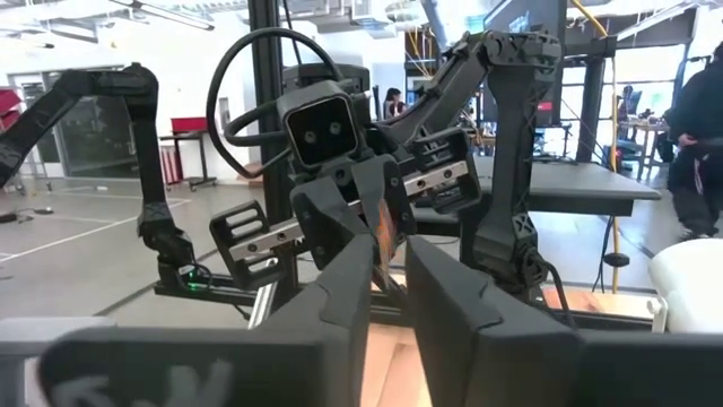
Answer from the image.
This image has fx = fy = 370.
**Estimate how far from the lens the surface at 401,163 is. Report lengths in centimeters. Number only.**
26.0

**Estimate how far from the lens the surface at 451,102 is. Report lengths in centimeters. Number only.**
39.7

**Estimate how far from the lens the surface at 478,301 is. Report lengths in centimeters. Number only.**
6.7

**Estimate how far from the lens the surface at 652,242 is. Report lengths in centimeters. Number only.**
303.5

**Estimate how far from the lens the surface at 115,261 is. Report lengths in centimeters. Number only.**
287.5

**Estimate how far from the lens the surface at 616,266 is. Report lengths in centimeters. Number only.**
103.1

